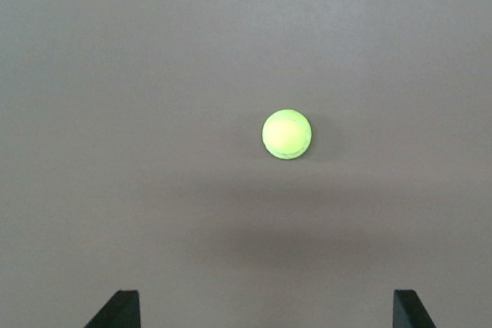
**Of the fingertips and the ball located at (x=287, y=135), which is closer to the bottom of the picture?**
The fingertips

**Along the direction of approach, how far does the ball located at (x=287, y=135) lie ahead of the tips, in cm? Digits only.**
40.3

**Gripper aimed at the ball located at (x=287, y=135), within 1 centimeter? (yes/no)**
No

